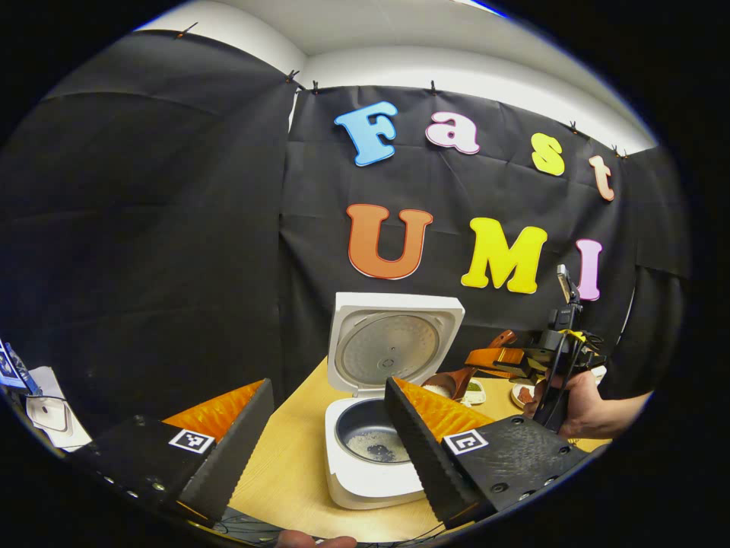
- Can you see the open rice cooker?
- Yes.
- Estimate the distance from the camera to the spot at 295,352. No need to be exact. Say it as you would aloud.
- Ninety-four centimetres.
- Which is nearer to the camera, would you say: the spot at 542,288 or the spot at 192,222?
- The spot at 192,222.
